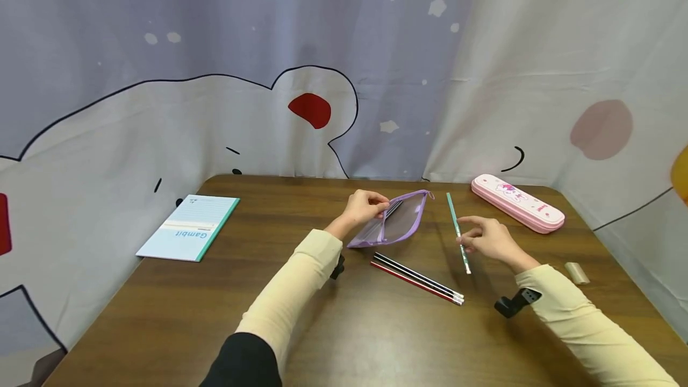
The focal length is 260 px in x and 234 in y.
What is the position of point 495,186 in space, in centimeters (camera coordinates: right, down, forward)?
(38.6, -2.3, 68.8)

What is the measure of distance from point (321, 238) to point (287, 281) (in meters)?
0.088

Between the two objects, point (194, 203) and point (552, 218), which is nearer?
point (552, 218)

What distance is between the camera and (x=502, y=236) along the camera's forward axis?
430 mm

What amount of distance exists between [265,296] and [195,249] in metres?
0.330

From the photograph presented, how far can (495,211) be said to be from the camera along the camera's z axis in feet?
2.206

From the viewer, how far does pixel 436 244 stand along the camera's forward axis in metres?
0.595

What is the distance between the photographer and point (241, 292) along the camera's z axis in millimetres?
513

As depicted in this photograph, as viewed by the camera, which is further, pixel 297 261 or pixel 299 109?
pixel 299 109

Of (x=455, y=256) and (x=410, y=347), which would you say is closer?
(x=410, y=347)

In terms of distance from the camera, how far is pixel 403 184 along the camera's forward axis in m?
0.771

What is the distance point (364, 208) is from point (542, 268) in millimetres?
283

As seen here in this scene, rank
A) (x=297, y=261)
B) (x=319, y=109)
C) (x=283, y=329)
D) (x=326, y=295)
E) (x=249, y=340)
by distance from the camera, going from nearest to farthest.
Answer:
(x=249, y=340) < (x=283, y=329) < (x=297, y=261) < (x=326, y=295) < (x=319, y=109)

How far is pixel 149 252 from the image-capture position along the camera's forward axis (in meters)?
0.580

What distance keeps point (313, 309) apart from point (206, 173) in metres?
0.550

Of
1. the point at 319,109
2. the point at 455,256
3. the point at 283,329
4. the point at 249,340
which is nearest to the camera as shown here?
the point at 249,340

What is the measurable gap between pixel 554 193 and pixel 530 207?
0.317m

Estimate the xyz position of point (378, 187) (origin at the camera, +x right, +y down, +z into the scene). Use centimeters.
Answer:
(8.9, -2.2, 76.7)

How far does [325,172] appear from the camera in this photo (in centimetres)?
78.9

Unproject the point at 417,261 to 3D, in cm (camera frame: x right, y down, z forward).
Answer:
(14.7, 15.6, 56.0)

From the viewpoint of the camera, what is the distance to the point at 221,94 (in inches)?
24.69

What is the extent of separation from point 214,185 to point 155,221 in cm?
18.0

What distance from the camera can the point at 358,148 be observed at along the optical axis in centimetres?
71.8
